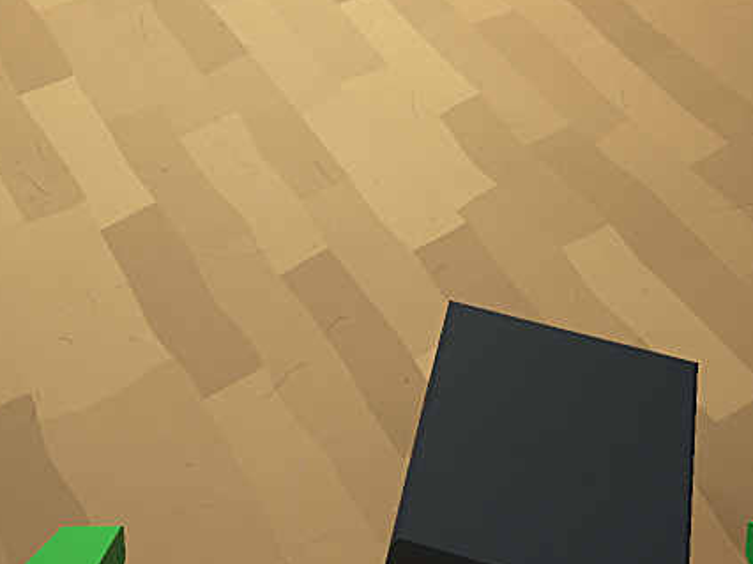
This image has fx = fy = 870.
Q: Are the gripper fingertips closer than 21 mm to the cube?
A: nope
Q: how to center the jaws on the spot at 228,57? left or right, up or down, how much
Use mm. Answer in a sentence.
A: Shift 51 mm left and 56 mm up.
Q: Quick check: fingertips to the spot at 228,57, along the approach axis, how far (mm)? Tell me briefly.
A: Estimated 187 mm.
